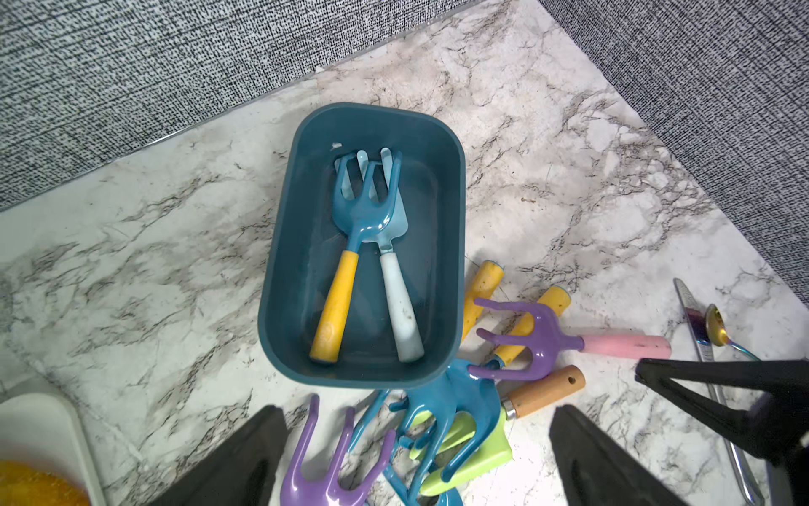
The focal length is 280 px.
The box at [285, 245] closer than 90 mm to the fingertips?
A. Yes
B. No
B

In this picture, the yellow-handled rake at [338, 302] is left of the gripper or right?
A. right
B. left
B

Is the closest approach of the TCP's axis to the white-handled rake at [401, 306] within 33 mm?
A. No
B. Yes
A

Depth of the yellow-handled rake at [338, 302] from the viewer?
A. 253 mm
B. 1037 mm
C. 2098 mm
D. 512 mm
A

